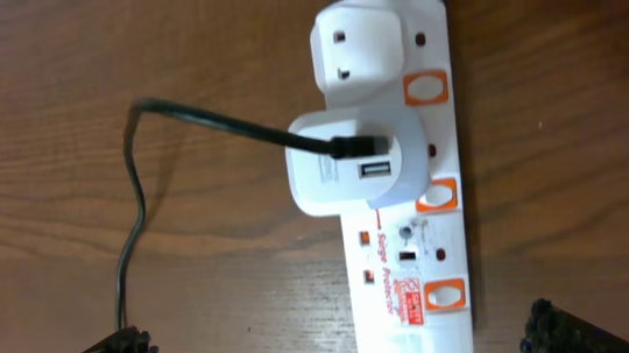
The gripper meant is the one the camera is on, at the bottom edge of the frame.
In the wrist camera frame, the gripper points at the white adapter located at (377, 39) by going up.
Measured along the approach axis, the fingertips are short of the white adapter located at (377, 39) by 12.9cm.
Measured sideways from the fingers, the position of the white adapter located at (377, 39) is 2.7cm right.
